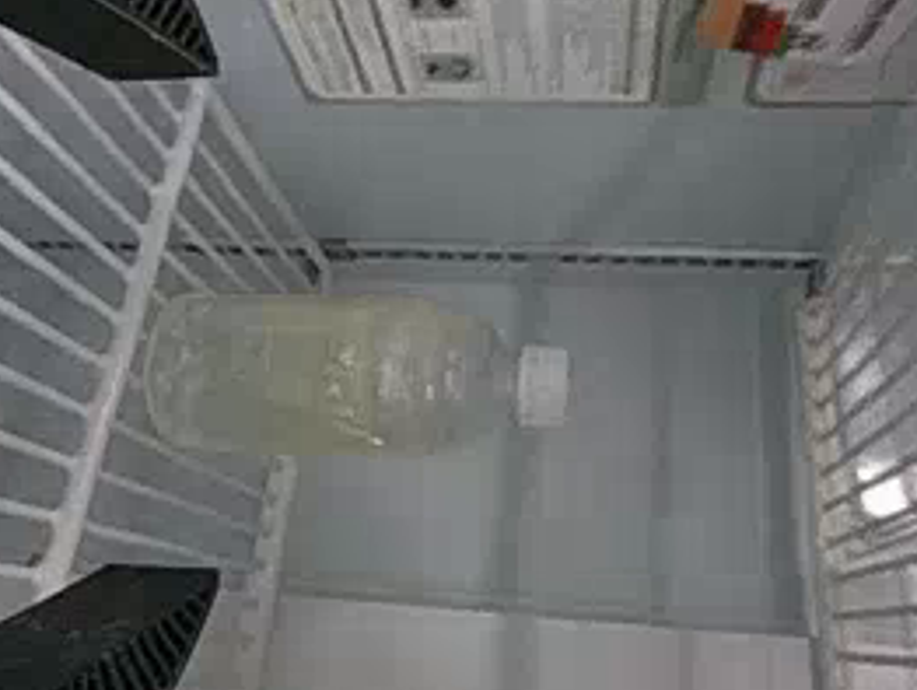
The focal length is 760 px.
Operator: In this image, is the bottle narrower than 0.1 metres?
Robot: Yes.
